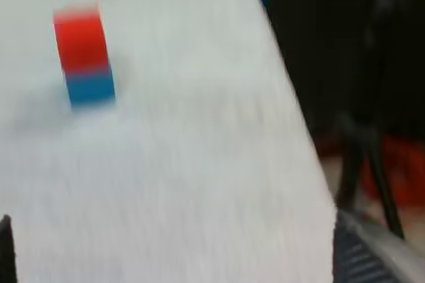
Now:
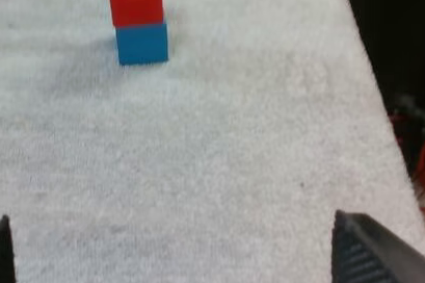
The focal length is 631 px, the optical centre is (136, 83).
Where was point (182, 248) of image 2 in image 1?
[136, 276]
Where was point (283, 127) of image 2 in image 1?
[221, 158]
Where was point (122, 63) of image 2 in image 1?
[73, 110]
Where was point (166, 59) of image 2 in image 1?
[114, 103]
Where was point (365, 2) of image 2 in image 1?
[299, 31]
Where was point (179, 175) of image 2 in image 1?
[131, 210]
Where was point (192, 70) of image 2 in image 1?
[138, 111]
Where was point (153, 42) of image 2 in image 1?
[100, 88]
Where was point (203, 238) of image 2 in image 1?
[155, 266]
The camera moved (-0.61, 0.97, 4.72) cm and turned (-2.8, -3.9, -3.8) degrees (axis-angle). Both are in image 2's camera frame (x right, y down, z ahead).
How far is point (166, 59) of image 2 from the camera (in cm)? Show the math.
In image 1: (114, 103)
Lens distortion: small
Without the rotation = (114, 103) rotated by (2.8, 3.9, 3.8) degrees = (157, 72)
Disparity in y = 72 - 59 = 13 px
Pixels from centre = 72 - 83 = -11 px
Depth = (focal length * move down - pixels from centre * move ahead) / disparity = (631 * 0.97 - (-11) * 4.72) / 13 = (612.07 - (-51.92)) / 13 = 663.99 / 13 = 51.1 cm
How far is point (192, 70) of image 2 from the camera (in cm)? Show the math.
In image 1: (138, 111)
Lens distortion: small
Without the rotation = (138, 111) rotated by (2.8, 3.9, 3.8) degrees = (180, 82)
Disparity in x = 180 - 192 = -12 px
Pixels from centre = 180 - 136 = 44 px
Depth = (focal length * move right - pixels from centre * move ahead) / disparity = (631 * (-0.61) - 44 * 4.72) / (-12) = (-384.91 - 207.68) / (-12) = -592.59 / (-12) = 49.4 cm
